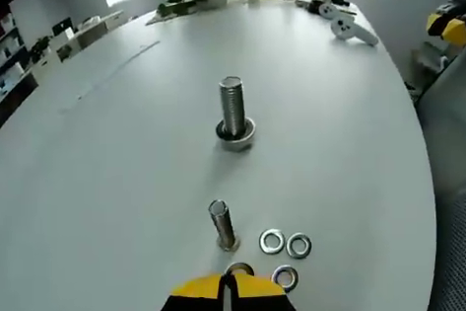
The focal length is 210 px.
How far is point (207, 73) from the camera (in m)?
0.289
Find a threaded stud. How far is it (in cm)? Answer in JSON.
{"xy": [222, 225], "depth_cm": 11.2}
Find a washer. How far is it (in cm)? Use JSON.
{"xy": [238, 267], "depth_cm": 13.8}
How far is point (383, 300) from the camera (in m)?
0.105
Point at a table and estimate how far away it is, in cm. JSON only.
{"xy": [93, 189], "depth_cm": 19.5}
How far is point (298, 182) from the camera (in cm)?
17.1
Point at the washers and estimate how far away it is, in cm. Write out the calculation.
Location: (266, 249)
Edges: (259, 241), (285, 241)
Apparent size = 285 - 259 = 26 px
Actual size ~ 1.9 cm
Distance = focal length * actual size / apparent size = 210 * 1.9 / 26 = 15.3 cm
